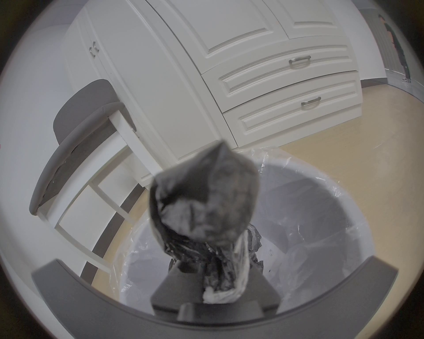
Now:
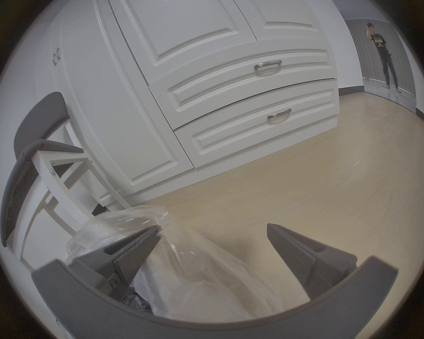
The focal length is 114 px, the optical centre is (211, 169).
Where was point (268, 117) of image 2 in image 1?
[302, 103]
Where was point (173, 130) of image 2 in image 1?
[222, 113]
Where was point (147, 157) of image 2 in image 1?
[196, 137]
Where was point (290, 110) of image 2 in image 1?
[320, 98]
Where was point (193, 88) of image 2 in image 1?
[240, 78]
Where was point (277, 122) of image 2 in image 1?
[309, 108]
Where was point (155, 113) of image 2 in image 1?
[206, 98]
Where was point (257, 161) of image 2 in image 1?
[292, 143]
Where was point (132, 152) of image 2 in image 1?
[182, 133]
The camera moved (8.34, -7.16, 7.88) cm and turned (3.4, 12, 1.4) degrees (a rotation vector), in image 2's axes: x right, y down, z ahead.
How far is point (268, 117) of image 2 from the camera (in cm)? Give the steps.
Match in image 1: (302, 103)
Lens distortion: too large to triangulate
Estimated depth ≈ 38.3 cm
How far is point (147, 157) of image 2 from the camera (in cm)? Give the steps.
Match in image 1: (196, 137)
Lens distortion: too large to triangulate
Estimated depth ≈ 45.1 cm
